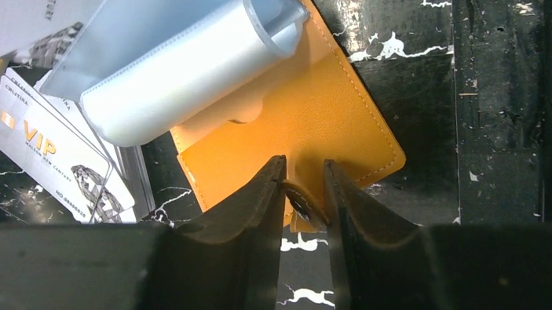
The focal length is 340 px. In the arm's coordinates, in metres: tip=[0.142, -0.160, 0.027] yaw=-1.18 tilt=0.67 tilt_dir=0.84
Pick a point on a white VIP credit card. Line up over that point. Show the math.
White VIP credit card: pixel (58, 158)
Going straight down, the gripper lands at: (302, 164)
Offset right in the image ~ -0.150 m
Offset up in the image ~ -0.016 m
Image right, in the arm's axes = (cos(yaw), sin(yaw)) = (cos(-1.18), sin(-1.18)) = (0.381, -0.925)
Image up, in the arm's axes = (-sin(yaw), cos(yaw)) = (0.925, 0.381)
Move = offset right * image right + offset up * image up = -0.150 * (0.381, -0.925) + (-0.016) * (0.925, 0.381) = (-0.072, 0.133) m
Goal = tip + move = (0.142, -0.160) + (-0.072, 0.133) = (0.070, -0.027) m
Distance to move = sqrt((-0.072)**2 + 0.133**2) = 0.151 m
Lined up before the move (within 0.02 m)? 0.151 >= 0.02, so no
